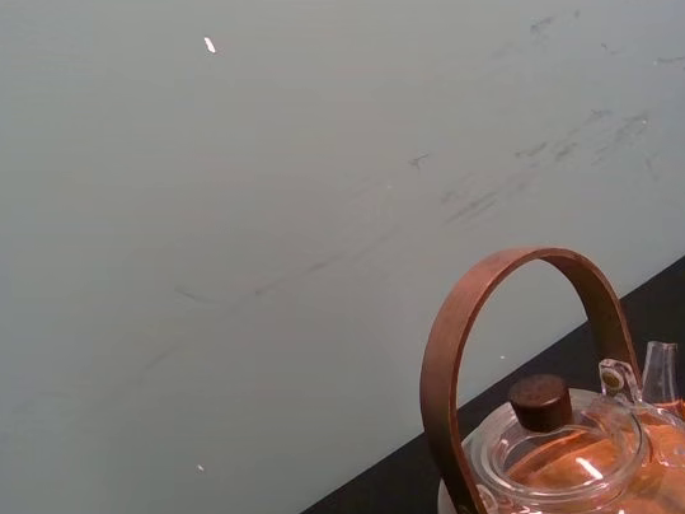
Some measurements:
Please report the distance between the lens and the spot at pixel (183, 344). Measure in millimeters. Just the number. 380
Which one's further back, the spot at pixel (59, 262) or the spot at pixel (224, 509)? spot at pixel (224, 509)
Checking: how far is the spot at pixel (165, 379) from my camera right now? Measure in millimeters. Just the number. 381
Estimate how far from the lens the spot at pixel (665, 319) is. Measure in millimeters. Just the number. 410
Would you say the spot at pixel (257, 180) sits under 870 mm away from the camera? yes
